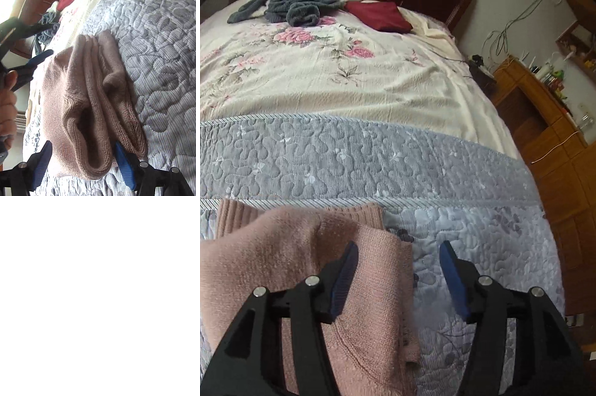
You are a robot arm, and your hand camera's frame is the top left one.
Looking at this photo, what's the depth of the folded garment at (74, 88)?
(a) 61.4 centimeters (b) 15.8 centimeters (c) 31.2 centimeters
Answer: b
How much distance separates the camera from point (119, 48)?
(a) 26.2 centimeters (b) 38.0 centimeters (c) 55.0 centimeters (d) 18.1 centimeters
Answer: d
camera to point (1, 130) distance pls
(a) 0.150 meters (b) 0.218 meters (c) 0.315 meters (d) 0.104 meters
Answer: d
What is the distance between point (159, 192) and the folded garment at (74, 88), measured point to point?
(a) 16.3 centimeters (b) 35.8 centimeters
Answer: a
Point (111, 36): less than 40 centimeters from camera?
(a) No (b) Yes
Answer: b
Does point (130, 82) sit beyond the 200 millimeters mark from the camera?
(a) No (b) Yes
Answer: a
